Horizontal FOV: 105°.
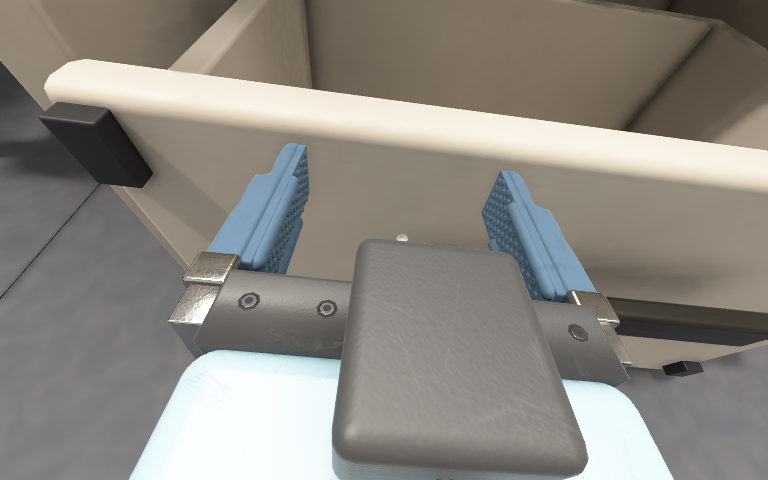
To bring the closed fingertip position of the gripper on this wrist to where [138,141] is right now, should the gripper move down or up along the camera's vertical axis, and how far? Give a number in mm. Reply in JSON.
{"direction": "up", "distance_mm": 32}

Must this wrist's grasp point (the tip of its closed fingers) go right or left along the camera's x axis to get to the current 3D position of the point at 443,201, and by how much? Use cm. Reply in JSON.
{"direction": "right", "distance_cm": 3.4}

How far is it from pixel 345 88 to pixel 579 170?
1.728 feet

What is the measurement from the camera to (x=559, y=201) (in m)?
0.210

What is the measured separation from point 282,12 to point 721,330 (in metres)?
0.572

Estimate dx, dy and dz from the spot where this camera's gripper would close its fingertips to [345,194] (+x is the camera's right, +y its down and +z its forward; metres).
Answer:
(-0.037, -0.002, 0.061)

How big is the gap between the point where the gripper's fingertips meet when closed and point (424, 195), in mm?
61

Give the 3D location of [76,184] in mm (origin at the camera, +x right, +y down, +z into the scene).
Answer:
(-686, -124, 666)

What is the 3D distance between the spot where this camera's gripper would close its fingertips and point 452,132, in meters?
0.052

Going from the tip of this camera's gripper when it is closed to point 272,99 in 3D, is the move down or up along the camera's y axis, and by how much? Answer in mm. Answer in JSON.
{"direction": "up", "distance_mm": 52}

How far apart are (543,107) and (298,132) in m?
0.607

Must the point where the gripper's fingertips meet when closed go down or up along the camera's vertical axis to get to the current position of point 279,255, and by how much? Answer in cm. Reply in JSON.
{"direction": "down", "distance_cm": 3.6}

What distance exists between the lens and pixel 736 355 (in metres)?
0.597

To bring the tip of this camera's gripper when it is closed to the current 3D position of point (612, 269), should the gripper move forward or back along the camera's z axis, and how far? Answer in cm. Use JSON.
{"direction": "forward", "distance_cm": 12.1}

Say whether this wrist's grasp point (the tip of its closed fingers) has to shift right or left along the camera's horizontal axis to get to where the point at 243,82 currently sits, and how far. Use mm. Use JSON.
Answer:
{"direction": "left", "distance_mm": 95}

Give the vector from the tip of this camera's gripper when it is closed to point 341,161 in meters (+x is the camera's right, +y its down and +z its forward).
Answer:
(-0.036, -0.020, 0.037)

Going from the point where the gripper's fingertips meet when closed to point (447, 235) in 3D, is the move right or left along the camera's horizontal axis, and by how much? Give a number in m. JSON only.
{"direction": "right", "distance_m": 0.044}

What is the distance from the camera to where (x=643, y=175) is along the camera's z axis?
0.617 feet

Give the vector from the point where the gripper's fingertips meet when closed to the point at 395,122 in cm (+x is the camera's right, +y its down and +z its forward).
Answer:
(-0.2, -3.9, 2.2)

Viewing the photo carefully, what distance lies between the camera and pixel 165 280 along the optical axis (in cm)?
56.1
